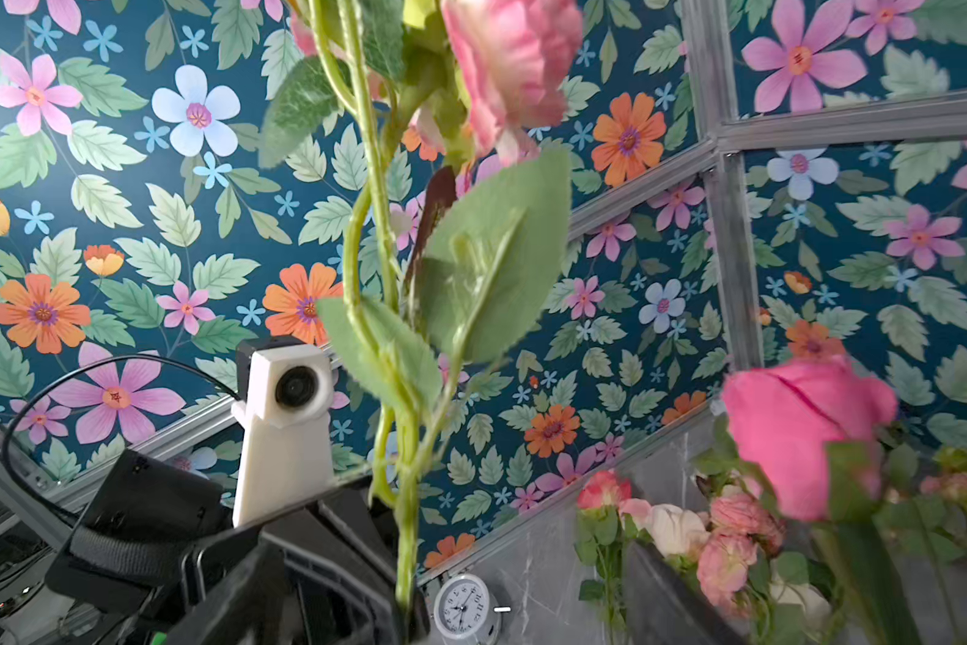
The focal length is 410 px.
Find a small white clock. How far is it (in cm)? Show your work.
Position in the image: (466, 609)
Endpoints: (438, 632), (495, 603)
Size in the image = √((495 - 438)² + (632 - 603)²) = 64 px
Physical size ≈ 8.4 cm
Depth = focal length · physical size / size in the image = 410 · 8.4 / 64 = 53.8 cm
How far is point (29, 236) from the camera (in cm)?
44.6
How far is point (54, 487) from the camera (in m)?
0.513
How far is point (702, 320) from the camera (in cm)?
72.6
